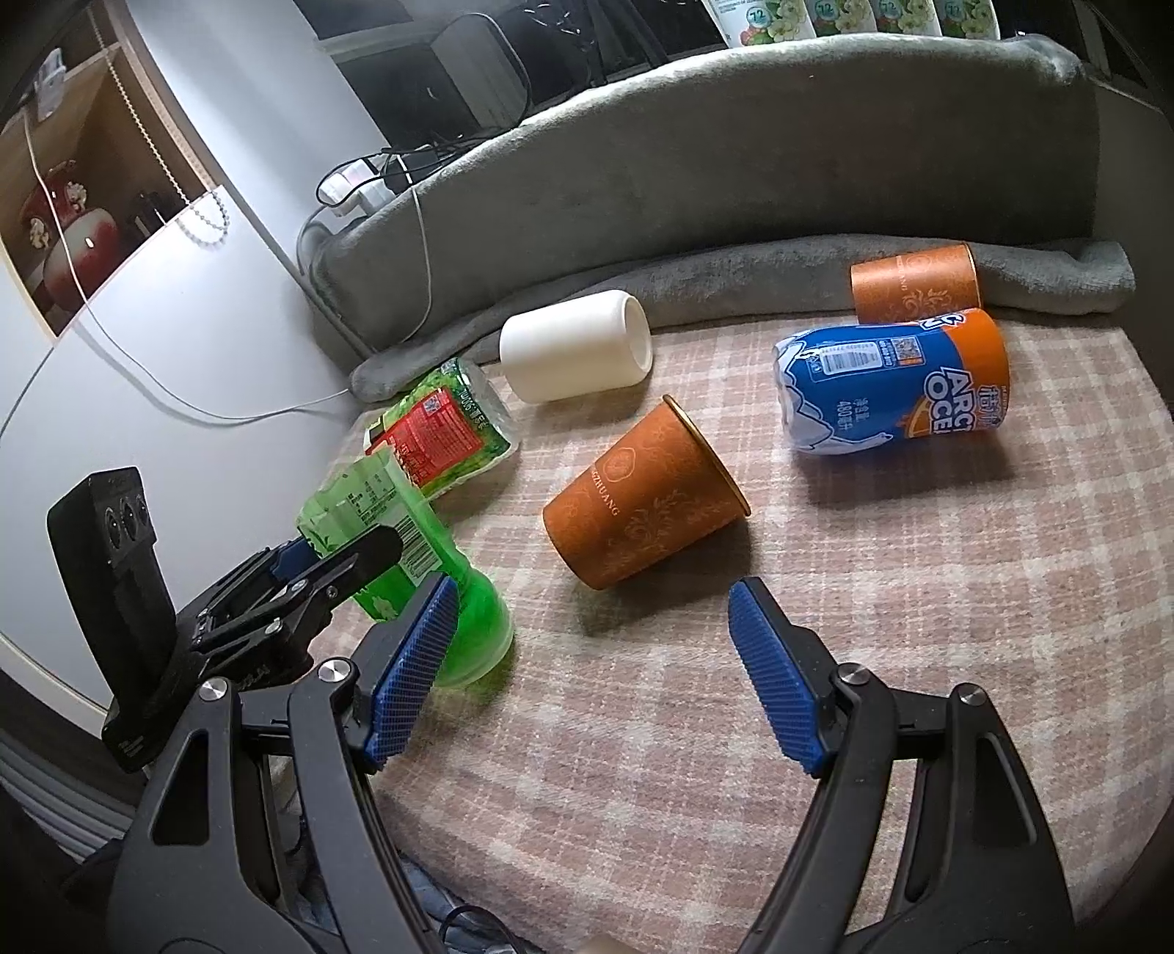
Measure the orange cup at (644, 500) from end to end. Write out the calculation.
True size: about 8.3 cm
Edge pixels: (563, 560), (712, 451)
Apparent size = sqrt((712 - 563)^2 + (560 - 451)^2) = 185 px
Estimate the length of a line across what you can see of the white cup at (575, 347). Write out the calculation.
True size: about 6.7 cm
Edge pixels: (566, 301), (584, 393)
Apparent size = sqrt((584 - 566)^2 + (393 - 301)^2) = 94 px
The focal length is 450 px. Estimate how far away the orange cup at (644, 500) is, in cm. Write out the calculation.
Depth = focal length * true size / apparent size = 450 * 8.3 / 185 = 20.2 cm
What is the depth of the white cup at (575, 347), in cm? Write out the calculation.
Depth = focal length * true size / apparent size = 450 * 6.7 / 94 = 32.1 cm
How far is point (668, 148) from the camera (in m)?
0.271
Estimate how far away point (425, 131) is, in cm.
78.4
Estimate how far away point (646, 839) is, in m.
0.141
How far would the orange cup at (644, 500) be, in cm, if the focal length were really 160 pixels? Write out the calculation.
Depth = focal length * true size / apparent size = 160 * 8.3 / 185 = 7.2 cm
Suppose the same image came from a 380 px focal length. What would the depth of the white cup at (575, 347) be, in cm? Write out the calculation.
Depth = focal length * true size / apparent size = 380 * 6.7 / 94 = 27.1 cm
